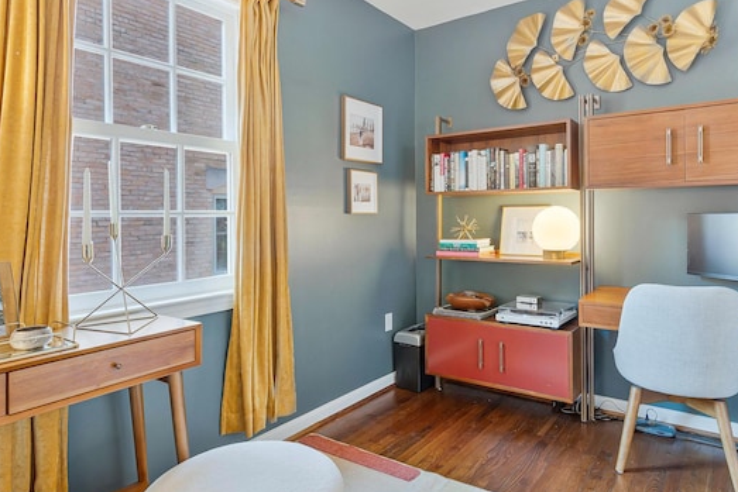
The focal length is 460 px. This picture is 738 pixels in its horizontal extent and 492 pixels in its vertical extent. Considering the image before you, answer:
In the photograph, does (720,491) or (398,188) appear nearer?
(720,491)

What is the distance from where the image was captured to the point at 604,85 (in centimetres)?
261

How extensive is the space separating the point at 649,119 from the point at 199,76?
2.26 m

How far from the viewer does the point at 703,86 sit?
7.68 ft

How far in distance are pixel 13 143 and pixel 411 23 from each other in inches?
105

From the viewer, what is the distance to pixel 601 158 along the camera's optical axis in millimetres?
2396

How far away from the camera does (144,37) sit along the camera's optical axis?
1973 mm

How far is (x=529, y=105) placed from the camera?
9.61ft

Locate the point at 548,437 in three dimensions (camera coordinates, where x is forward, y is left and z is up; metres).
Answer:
(2.45, -0.97, -1.03)

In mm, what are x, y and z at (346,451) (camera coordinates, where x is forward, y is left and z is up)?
(2369, 107, -1038)

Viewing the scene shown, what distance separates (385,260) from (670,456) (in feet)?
6.38

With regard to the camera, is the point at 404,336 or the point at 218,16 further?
the point at 404,336

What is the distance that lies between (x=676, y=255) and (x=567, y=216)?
2.02 feet

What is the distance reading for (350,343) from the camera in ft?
9.61

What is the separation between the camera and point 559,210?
2721 mm

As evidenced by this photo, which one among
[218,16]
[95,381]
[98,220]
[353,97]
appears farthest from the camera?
[353,97]

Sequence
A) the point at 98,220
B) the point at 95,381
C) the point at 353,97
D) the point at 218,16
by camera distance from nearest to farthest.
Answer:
the point at 95,381
the point at 98,220
the point at 218,16
the point at 353,97

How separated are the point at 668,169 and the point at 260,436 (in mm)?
2482

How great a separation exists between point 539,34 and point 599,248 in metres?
1.43

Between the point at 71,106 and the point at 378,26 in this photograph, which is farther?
the point at 378,26

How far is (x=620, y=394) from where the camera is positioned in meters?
2.68

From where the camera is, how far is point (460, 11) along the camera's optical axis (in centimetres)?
310

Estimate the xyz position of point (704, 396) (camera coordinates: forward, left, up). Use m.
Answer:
(1.85, -1.40, -0.63)
